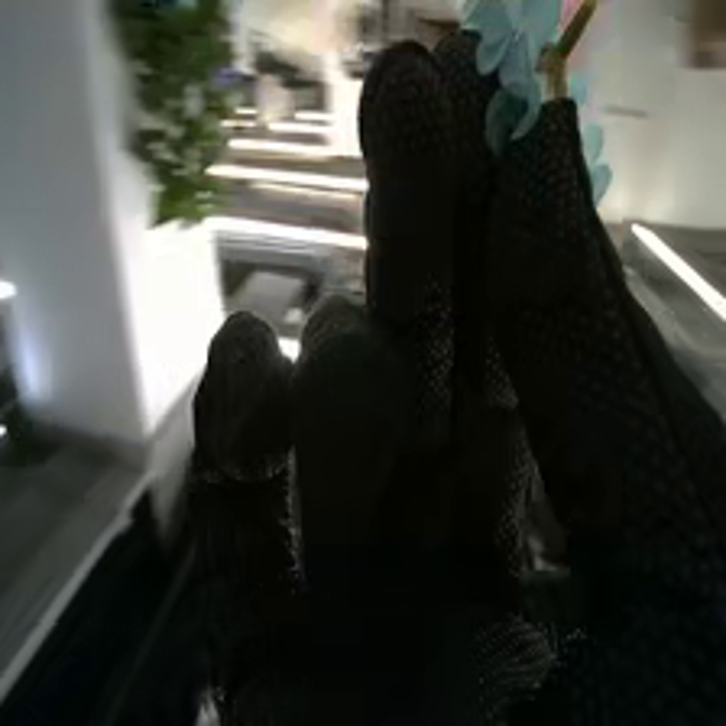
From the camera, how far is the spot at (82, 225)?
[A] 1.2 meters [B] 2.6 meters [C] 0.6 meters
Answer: [B] 2.6 meters
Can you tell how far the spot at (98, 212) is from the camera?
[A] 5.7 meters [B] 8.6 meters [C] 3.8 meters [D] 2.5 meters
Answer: [D] 2.5 meters
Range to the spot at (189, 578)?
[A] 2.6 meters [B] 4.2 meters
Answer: [A] 2.6 meters
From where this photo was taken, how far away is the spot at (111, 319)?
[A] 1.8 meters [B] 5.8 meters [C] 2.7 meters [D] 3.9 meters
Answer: [C] 2.7 meters
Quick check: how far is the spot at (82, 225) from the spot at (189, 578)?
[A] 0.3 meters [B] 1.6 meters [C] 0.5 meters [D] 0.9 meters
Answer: [B] 1.6 meters
